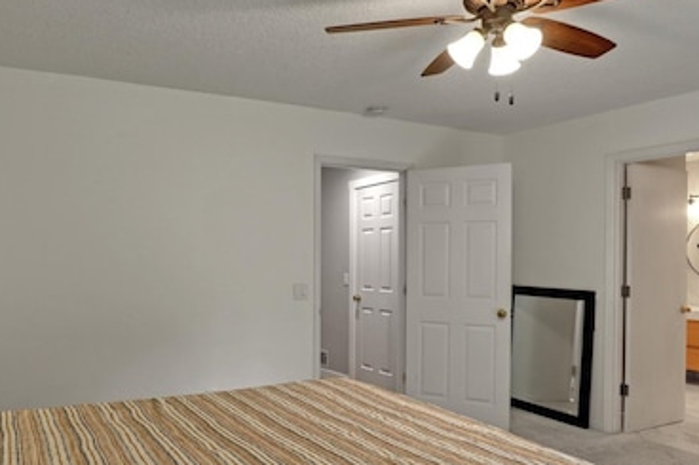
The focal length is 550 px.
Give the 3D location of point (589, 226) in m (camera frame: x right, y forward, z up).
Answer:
(1.84, 4.53, 0.03)

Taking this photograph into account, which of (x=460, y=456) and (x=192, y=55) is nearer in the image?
(x=460, y=456)

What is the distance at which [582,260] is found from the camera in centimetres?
458

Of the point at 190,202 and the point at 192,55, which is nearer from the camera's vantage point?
the point at 192,55

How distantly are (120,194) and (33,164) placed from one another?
1.75ft

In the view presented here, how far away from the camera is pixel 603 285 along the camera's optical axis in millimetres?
4409

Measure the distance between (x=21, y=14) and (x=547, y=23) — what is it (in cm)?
228

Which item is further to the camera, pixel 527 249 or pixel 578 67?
pixel 527 249

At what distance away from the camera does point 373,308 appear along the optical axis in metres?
5.25

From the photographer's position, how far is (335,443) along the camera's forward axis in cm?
174

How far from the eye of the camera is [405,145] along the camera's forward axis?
469 centimetres

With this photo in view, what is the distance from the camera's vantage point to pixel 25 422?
182 cm

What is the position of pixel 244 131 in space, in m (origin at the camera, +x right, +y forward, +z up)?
(-0.76, 3.90, 0.71)

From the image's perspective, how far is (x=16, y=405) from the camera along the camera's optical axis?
9.98ft

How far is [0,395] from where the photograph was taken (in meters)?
3.00

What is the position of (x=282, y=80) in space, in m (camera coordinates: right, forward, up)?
(-0.44, 3.52, 0.96)

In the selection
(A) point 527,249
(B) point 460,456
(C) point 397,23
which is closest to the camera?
(B) point 460,456

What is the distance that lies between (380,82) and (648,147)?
2.02 metres

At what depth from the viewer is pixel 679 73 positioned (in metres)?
3.55

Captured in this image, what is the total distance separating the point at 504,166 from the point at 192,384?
2816mm

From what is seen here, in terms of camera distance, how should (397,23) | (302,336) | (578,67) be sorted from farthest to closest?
(302,336)
(578,67)
(397,23)

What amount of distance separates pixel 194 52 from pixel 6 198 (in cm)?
141

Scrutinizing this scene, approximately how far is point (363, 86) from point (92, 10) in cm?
175
